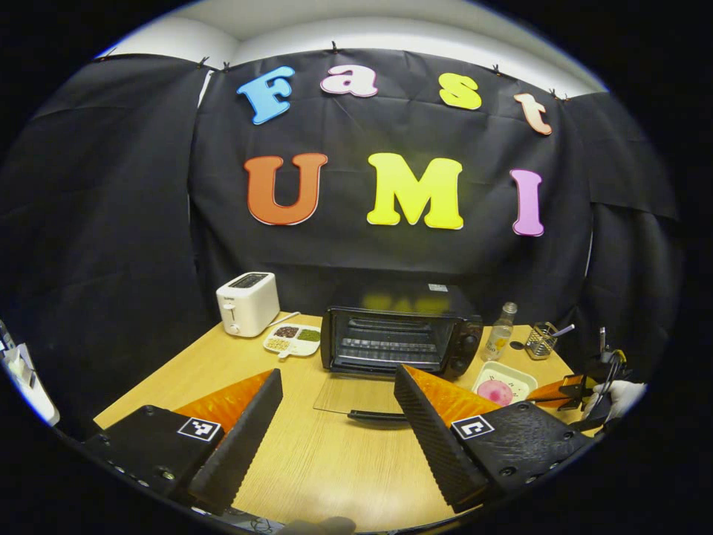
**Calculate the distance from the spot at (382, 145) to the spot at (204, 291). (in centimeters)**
They're about 93.0 centimeters apart.

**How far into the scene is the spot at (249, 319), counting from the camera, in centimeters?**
58.4 centimeters from the camera.

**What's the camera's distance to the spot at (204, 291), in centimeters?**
Its depth is about 81.6 centimeters.

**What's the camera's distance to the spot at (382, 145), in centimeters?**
Roughly 72.5 centimeters.

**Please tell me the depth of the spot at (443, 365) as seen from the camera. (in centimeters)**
Its depth is about 45.5 centimeters.

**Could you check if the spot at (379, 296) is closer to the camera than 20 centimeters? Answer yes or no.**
no

